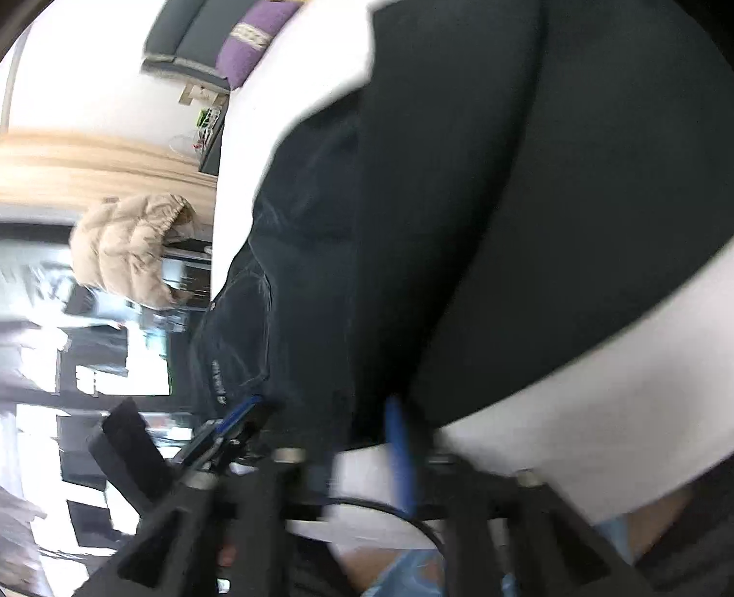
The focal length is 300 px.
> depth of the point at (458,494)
58 mm.
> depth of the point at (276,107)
458 mm.
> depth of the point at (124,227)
1150 mm.
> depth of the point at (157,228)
1249 mm.
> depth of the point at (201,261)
1665 mm.
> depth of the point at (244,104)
763 mm.
